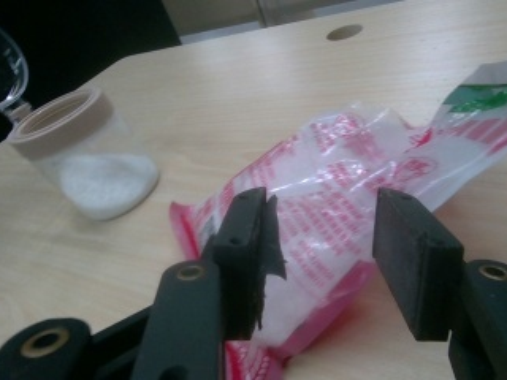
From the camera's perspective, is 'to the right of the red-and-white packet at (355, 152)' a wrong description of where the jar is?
yes
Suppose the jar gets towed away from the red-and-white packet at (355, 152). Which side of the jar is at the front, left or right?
left
